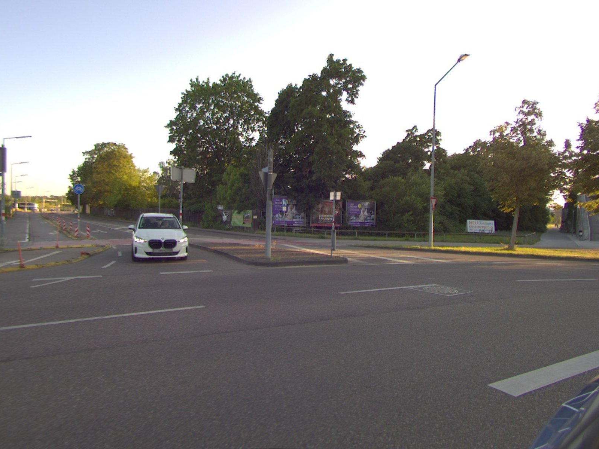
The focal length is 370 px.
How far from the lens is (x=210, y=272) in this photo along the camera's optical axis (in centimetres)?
995

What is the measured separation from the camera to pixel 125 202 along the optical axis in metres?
57.2

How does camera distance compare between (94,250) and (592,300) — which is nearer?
(592,300)

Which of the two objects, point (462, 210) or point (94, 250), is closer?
point (94, 250)

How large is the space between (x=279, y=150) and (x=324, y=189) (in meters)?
5.45

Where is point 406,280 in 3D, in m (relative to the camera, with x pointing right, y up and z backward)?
(2.66, -1.35, -9.52)

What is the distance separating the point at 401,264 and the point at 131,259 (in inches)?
361

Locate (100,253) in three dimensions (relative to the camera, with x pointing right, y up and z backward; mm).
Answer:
(-7643, -1060, -13799)

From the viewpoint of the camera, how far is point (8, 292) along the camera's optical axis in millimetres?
6752

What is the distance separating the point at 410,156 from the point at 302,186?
72.6 feet

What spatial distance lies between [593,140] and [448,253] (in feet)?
42.9

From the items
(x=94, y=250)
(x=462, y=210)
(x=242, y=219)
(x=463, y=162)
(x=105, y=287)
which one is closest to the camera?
(x=105, y=287)

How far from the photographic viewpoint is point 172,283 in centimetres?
822

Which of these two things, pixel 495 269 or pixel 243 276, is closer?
pixel 243 276

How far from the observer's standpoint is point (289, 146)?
3276cm

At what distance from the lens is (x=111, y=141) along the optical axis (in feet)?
250

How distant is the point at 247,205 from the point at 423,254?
20.5m

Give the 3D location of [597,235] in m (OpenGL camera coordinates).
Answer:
(33.87, -1.23, -44.81)

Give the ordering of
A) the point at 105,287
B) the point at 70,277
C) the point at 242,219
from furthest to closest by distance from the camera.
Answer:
the point at 242,219 > the point at 70,277 > the point at 105,287

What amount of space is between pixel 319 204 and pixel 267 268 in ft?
82.6

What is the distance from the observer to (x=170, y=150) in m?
50.8

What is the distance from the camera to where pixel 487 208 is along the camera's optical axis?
6479 cm

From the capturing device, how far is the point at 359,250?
19.0 metres
